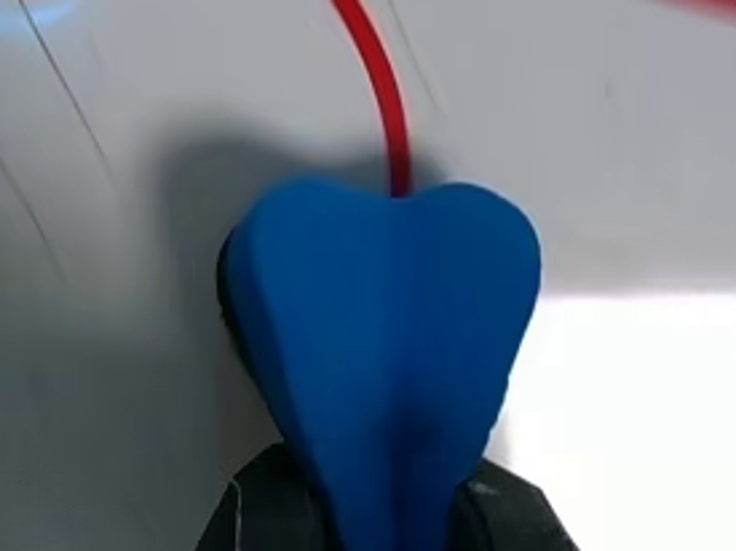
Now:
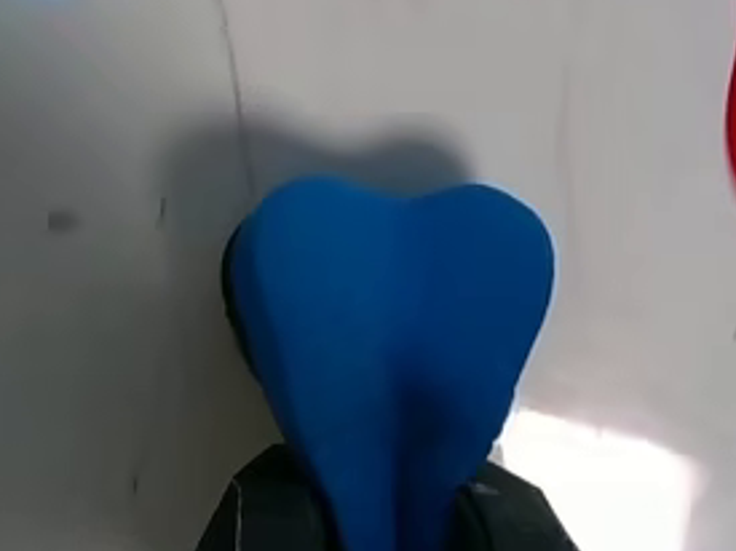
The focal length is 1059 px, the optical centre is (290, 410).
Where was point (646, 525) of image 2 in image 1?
[585, 316]
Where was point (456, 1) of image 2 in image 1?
out of view
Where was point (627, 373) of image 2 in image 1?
[515, 165]
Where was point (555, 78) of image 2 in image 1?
out of view
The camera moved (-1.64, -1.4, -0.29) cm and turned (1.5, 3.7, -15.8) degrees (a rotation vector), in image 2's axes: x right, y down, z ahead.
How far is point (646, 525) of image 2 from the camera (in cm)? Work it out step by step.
In image 1: (585, 316)
Lens distortion: small
With the camera's turn undone = (585, 316) rotated by (-1.5, -3.7, 15.8) degrees = (523, 418)
Disparity in x = 523 - 646 = -123 px
Pixels from centre = 523 - 290 = 233 px
Depth = (focal length * move right - pixels from centre * move ahead) / disparity = (1059 * (-1.64) - 233 * (-0.29)) / (-123) = (-1736.76 - (-67.57)) / (-123) = -1669.19 / (-123) = 13.6 cm
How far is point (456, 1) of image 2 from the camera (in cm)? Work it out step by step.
In image 1: out of view, so can't triangulate
Depth ~ 11.5 cm
